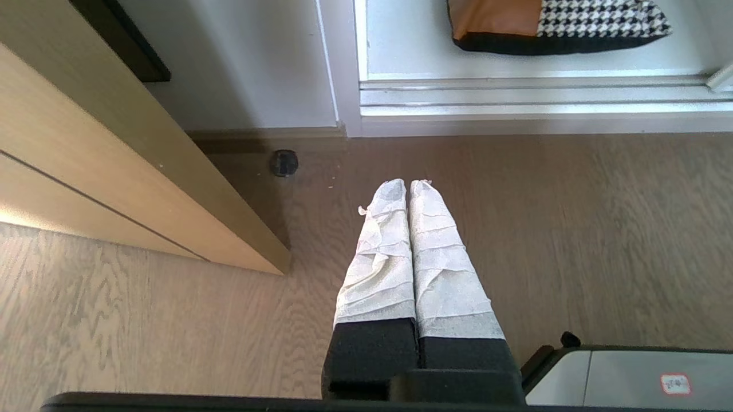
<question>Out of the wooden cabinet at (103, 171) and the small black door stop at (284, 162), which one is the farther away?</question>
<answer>the small black door stop</answer>
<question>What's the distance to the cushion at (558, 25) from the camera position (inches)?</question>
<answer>28.4 in</answer>
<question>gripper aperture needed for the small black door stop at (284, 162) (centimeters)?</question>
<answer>6.4 cm</answer>
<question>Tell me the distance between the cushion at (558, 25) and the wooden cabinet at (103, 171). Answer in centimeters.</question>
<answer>79.6 cm</answer>
